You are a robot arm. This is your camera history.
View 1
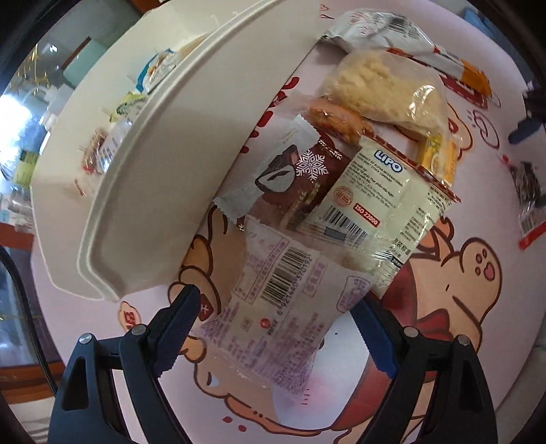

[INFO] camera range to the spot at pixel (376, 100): 10.2 cm
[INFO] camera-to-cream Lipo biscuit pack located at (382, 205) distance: 9.9 cm
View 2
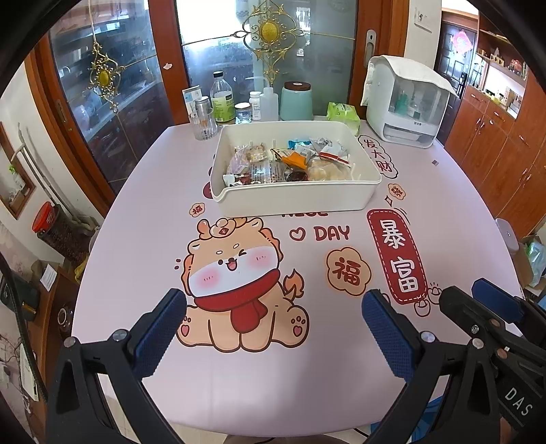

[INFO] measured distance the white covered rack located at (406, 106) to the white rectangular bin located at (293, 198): 52.8 cm
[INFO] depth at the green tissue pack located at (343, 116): 55.9 cm
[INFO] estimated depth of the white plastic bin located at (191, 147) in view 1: 9.6 cm
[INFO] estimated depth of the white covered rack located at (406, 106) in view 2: 47.6 cm
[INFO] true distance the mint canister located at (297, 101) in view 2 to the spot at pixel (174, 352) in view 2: 71.4 cm
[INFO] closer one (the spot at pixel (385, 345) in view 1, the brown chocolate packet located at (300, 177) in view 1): the spot at pixel (385, 345) in view 1
